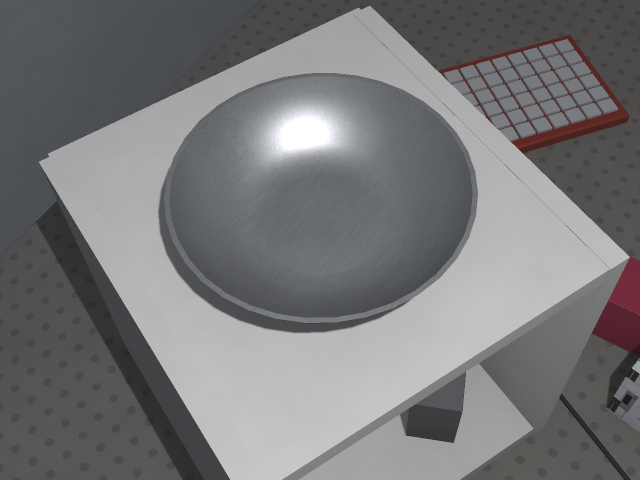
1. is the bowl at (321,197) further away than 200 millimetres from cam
yep
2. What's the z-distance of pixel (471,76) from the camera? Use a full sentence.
In this image, the depth of pixel (471,76) is roughly 924 millimetres.
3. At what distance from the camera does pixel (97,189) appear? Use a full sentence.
The camera sees pixel (97,189) at a depth of 541 millimetres.
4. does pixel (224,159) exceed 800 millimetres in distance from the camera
nope
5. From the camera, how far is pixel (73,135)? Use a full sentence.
From the lens, pixel (73,135) is about 1094 millimetres away.
